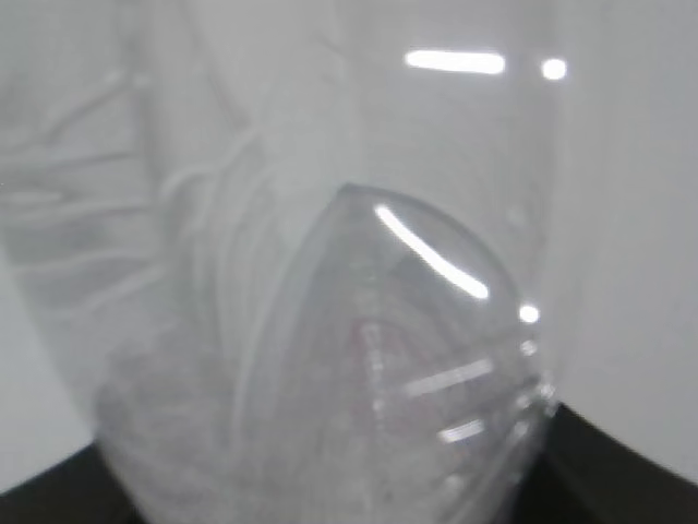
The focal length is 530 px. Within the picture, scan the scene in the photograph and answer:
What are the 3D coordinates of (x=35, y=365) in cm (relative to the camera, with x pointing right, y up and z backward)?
(-19.5, -7.6, -33.4)

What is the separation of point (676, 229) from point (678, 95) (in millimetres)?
79

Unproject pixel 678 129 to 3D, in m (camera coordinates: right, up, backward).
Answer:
(0.182, 0.063, -0.300)

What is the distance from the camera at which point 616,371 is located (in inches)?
10.84

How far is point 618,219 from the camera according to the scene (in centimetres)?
29.1

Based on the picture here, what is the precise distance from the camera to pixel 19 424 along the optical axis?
331 millimetres

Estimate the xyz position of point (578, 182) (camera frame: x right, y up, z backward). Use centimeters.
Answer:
(12.7, 3.3, -30.0)

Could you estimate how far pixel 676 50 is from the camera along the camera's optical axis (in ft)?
1.02

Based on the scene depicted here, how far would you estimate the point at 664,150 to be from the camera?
298mm

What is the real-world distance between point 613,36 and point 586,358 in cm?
18.7

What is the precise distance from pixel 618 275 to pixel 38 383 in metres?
0.34

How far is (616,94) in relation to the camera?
1.011 ft

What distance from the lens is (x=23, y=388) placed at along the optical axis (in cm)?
33.3

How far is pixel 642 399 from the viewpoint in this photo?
10.68 inches

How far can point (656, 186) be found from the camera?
294 millimetres
